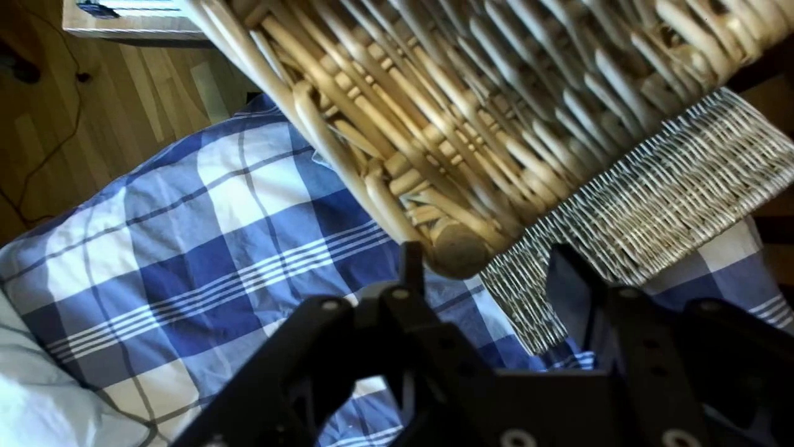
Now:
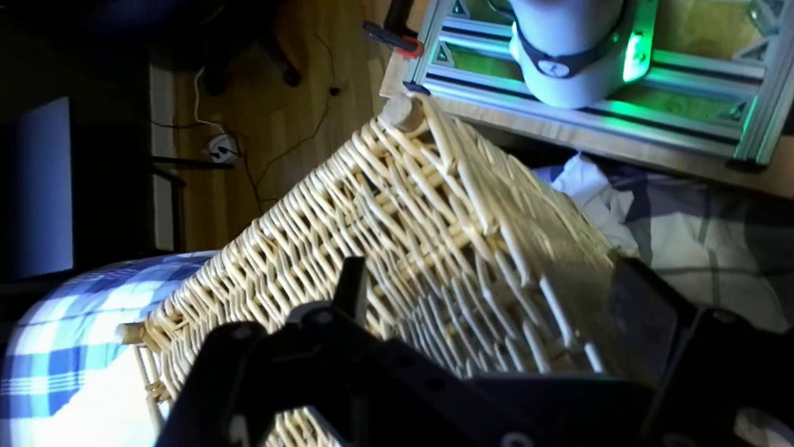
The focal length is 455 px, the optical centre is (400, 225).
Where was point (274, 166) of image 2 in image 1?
[35, 179]
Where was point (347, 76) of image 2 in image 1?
[96, 58]
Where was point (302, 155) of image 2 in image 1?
[67, 159]
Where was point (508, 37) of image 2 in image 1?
out of view
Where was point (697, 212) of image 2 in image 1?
hidden
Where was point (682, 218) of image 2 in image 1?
hidden
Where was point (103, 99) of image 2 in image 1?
out of view
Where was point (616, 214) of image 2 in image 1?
hidden
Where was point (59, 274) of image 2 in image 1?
out of view
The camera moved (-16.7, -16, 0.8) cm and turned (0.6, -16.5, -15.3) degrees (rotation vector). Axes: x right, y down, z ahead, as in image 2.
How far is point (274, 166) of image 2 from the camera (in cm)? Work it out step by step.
Match in image 1: (35, 179)
Lens distortion: small
Corrected for the turn = (35, 179) rotated by (-0.6, 16.5, 15.3) degrees = (232, 126)
Parallax in x = 232 - 274 = -42 px
Pixels from centre = 232 - 400 = -168 px
Depth = (focal length × move right - pixels from centre × move ahead) / parallax = (455 × (-16.7) - (-168) × 0.8) / (-42) = (-7598.5 - (-134.4)) / (-42) = -7464.1 / (-42) = 177.7 cm
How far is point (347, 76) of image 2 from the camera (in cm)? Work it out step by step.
Match in image 1: (96, 58)
Lens distortion: small
Corrected for the turn = (96, 58) rotated by (-0.6, 16.5, 15.3) degrees = (303, 33)
Parallax in x = 303 - 347 = -44 px
Pixels from centre = 303 - 400 = -97 px
Depth = (focal length × move right - pixels from centre × move ahead) / parallax = (455 × (-16.7) - (-97) × 0.8) / (-44) = (-7598.5 - (-77.6)) / (-44) = -7520.9 / (-44) = 170.9 cm
